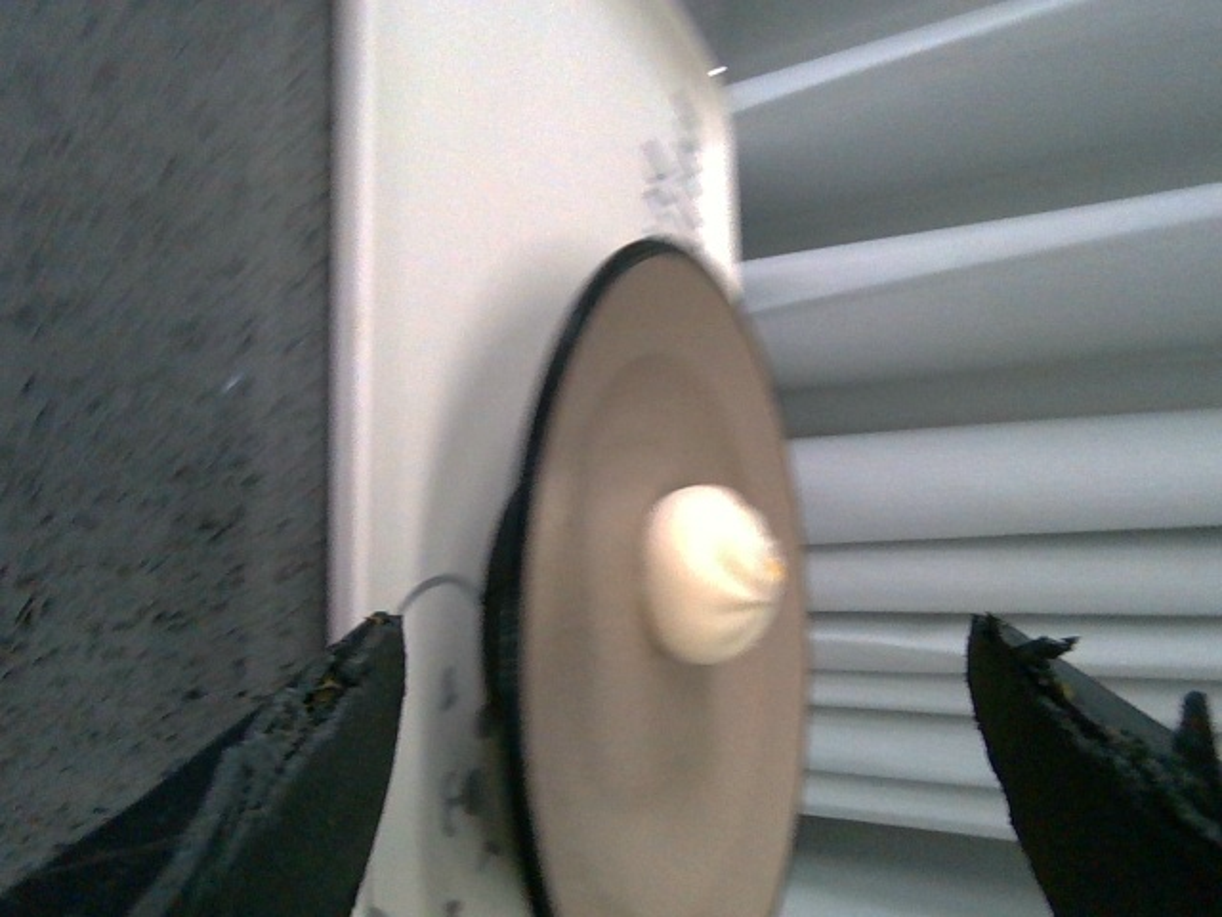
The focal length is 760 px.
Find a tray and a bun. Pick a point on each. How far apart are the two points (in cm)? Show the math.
Tray: at (476, 285), depth: about 22.1 cm
Bun: at (713, 574), depth: about 23.4 cm
Gap in the image plane: about 11.1 cm
Depth gap = 23.4 - 22.1 = 1.3 cm
Straight-line distance = sqrt(gap in the image plane^2 + depth gap^2) = sqrt(11.1^2 + 1.3^2) = 11.2 cm
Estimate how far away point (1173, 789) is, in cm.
6.8
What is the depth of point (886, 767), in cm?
39.8
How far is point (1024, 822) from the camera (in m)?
0.088
